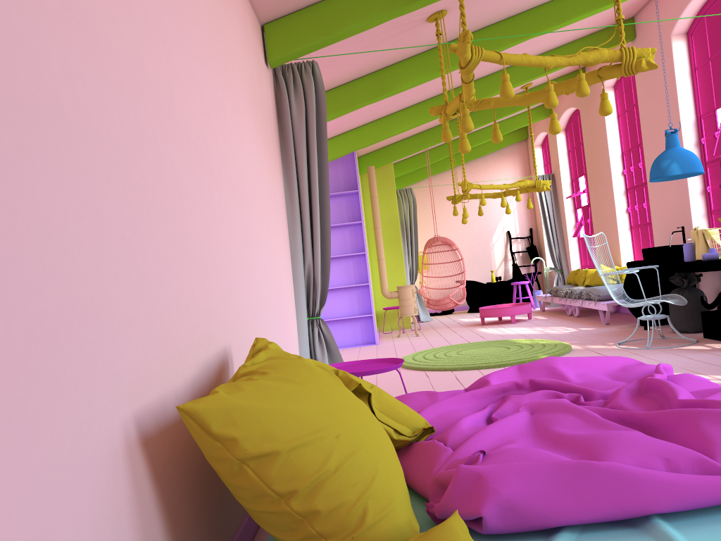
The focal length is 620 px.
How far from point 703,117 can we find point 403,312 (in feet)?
16.2

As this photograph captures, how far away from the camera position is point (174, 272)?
6.53 ft

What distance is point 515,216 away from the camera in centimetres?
1473

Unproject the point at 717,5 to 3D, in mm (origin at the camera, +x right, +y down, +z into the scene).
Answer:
(3945, -3006, 6893)

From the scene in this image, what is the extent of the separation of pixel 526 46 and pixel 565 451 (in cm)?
689

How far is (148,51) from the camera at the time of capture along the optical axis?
6.53 ft

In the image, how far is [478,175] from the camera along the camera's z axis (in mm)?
14756

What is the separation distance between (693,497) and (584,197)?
452 inches

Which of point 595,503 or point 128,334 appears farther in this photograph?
point 595,503

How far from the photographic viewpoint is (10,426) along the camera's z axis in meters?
1.05

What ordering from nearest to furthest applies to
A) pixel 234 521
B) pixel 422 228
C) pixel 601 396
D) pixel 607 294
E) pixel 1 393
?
1. pixel 1 393
2. pixel 234 521
3. pixel 601 396
4. pixel 607 294
5. pixel 422 228

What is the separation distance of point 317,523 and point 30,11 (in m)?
1.35

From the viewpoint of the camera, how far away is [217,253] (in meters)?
2.57

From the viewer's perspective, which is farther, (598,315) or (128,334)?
(598,315)

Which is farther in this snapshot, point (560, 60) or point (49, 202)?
point (560, 60)

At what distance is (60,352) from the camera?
4.07 ft

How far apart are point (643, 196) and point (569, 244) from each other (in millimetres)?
3226

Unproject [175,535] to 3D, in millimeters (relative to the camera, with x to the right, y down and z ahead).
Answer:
(-517, 719, 1746)

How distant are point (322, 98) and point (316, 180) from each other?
2.15 ft

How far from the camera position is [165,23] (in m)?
2.21

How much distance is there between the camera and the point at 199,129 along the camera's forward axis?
2.50 metres

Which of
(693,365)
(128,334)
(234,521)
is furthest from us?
(693,365)

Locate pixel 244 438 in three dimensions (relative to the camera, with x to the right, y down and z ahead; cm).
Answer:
(-29, 40, 157)
